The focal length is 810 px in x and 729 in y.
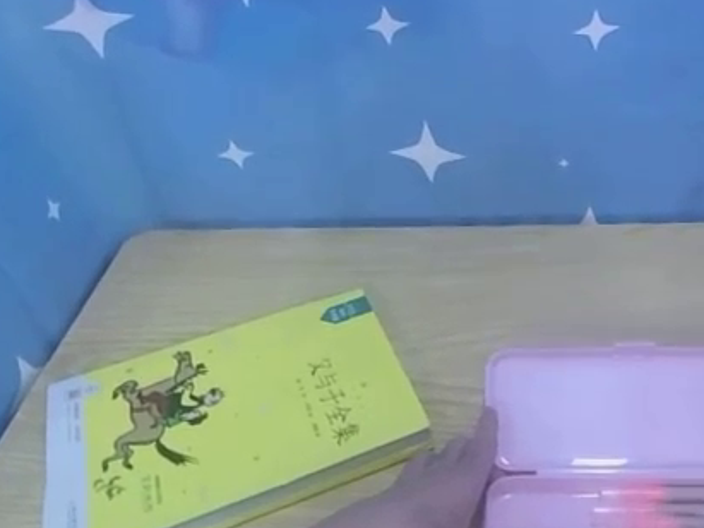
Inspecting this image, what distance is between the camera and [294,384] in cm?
60.2

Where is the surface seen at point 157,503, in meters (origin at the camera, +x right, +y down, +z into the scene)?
(-0.116, 0.162, 0.549)

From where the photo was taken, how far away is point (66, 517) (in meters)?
0.554

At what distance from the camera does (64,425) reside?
24.39 inches

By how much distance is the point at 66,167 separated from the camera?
0.710m

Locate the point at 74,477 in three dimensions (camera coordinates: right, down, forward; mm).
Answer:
(-174, 150, 579)

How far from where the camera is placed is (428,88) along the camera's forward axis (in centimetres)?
63.9

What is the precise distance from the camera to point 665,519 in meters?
0.478

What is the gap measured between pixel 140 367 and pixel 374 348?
7.02 inches

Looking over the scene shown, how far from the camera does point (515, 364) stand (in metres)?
0.560

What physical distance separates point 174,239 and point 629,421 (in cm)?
46.8

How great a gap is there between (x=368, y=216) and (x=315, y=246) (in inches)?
2.26

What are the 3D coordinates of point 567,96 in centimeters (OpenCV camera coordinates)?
(17.0, -14.7, 61.6)

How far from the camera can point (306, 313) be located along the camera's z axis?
66.4 cm

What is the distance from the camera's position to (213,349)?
0.652 m

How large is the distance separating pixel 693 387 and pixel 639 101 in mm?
249
